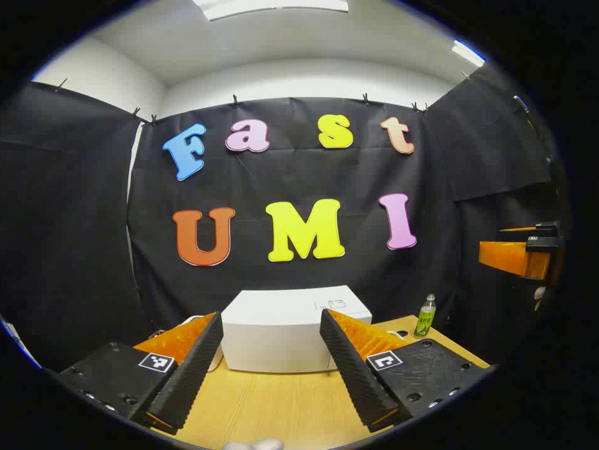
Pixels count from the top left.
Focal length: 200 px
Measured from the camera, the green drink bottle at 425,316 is 20.2 inches away.
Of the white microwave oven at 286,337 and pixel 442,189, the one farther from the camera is pixel 442,189.
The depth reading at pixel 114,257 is 23.7 inches.
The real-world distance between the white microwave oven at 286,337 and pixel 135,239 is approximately 33.6 inches.
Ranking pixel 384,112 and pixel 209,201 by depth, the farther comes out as pixel 384,112.
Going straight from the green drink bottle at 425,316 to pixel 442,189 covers 28.0 inches.
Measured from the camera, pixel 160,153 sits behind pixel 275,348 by 15.4 inches.
